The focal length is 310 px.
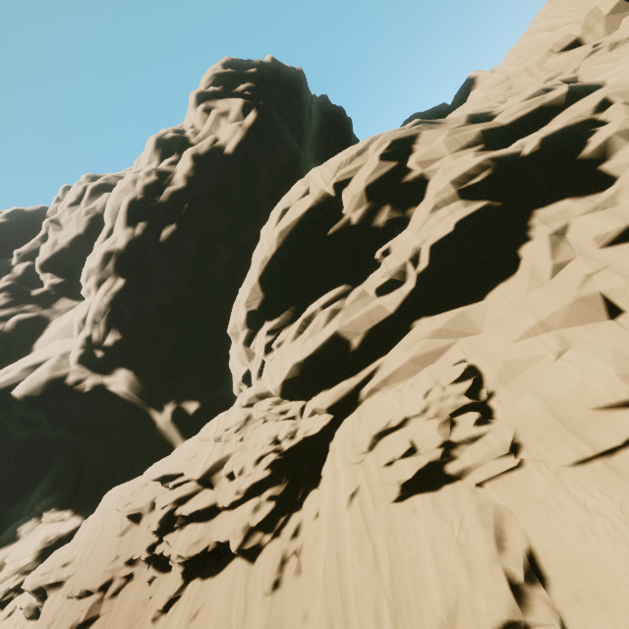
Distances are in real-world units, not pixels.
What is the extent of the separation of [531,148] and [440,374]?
8.96 meters

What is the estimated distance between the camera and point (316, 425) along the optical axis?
1263 cm

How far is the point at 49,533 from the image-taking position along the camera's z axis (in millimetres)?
23078

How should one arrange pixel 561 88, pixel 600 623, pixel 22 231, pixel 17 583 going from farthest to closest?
pixel 22 231
pixel 17 583
pixel 561 88
pixel 600 623

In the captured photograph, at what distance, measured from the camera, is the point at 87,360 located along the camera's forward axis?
29.8 meters

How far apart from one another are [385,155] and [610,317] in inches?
424

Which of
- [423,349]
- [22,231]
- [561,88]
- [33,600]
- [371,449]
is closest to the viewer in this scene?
[371,449]

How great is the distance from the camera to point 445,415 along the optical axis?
9.59 metres

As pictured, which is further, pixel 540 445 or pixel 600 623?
pixel 540 445

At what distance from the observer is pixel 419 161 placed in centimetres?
1394

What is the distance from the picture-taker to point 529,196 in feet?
38.3

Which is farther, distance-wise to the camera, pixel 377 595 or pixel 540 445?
pixel 540 445

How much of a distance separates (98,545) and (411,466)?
1763 cm

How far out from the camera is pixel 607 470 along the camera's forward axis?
6832 mm

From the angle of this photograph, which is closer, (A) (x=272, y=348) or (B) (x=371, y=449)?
(B) (x=371, y=449)

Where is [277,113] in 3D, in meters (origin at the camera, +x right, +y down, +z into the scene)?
(-3.94, -21.47, 33.59)

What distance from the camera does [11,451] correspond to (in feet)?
95.3

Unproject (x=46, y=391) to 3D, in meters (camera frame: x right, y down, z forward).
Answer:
(-23.21, 6.68, 27.25)

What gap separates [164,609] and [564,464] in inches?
517

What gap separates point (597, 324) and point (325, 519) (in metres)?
10.1

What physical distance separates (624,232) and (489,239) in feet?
12.4

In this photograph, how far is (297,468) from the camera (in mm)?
11992

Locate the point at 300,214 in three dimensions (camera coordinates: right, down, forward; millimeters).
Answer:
(-726, -5080, 16016)
